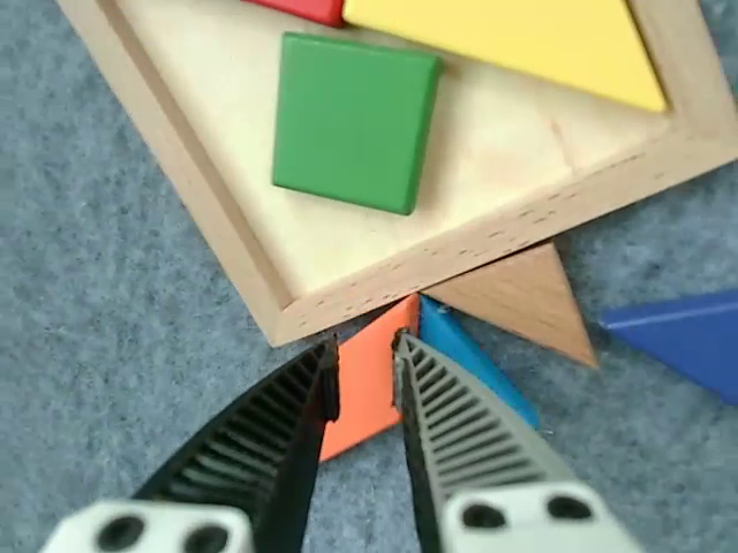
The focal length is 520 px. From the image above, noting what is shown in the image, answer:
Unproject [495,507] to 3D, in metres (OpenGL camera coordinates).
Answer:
(0.018, -0.032, -0.073)

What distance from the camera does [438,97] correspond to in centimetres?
11.7

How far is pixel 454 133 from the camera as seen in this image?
0.388ft

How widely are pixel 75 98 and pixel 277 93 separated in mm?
61

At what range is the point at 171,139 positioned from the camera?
0.433ft

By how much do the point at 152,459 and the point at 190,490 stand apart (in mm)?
119

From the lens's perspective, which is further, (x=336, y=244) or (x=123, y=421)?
(x=123, y=421)

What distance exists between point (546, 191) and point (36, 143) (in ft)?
0.464

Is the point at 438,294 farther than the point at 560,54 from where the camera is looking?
Yes

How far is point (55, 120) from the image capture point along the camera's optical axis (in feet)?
0.484

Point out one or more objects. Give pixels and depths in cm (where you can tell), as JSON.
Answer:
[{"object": "green wooden square", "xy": [356, 121], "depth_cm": 11.7}, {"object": "dark blue wooden triangle", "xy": [679, 334], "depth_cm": 11.8}, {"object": "large yellow wooden triangle", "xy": [520, 42], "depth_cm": 10.3}, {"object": "light blue wooden triangle", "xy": [479, 369]}, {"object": "plain tan wooden triangle", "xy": [520, 300], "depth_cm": 12.4}, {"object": "square wooden tray", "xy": [182, 163], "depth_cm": 13.4}]

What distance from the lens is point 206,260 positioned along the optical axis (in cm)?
15.2

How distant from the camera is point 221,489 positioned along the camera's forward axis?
0.270ft

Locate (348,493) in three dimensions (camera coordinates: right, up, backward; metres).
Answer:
(-0.006, -0.070, -0.169)

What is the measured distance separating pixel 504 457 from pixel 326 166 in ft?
0.243

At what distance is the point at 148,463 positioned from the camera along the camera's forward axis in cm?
18.7

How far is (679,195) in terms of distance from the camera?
0.379ft

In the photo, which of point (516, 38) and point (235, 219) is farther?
point (235, 219)
